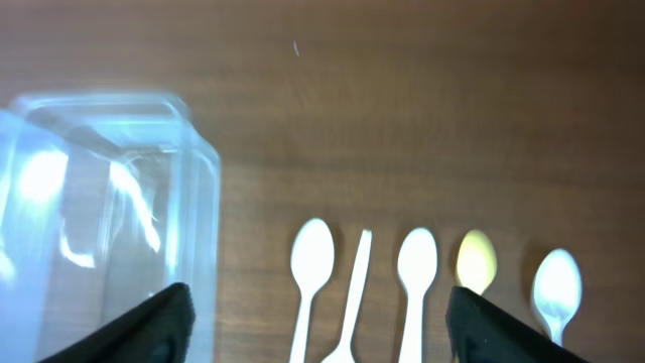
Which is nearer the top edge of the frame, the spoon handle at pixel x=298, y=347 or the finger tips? The finger tips are closer to the top edge than the spoon handle at pixel x=298, y=347.
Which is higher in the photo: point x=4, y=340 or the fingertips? The fingertips are higher in the photo.
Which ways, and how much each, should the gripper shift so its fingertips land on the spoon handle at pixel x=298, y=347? Should be 1.9 centimetres to the left, 18.1 centimetres down and 12.7 centimetres forward.
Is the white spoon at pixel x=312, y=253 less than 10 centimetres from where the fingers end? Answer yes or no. No.
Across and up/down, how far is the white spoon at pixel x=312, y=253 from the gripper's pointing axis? To center the white spoon at pixel x=312, y=253 on the tool axis, the gripper moves 0.7 centimetres to the left and 10.8 centimetres down.
